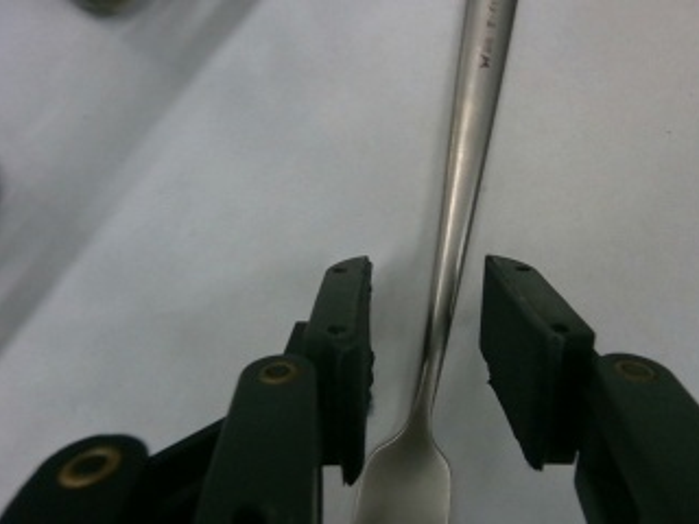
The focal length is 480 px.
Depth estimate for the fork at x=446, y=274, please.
The depth is 119 millimetres.
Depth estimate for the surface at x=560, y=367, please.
The depth is 69 millimetres.
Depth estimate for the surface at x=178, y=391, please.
The depth is 121 millimetres.
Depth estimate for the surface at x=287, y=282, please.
The depth is 122 millimetres.
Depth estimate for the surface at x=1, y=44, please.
The depth is 128 millimetres.
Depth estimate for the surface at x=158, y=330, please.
The depth is 122 millimetres.
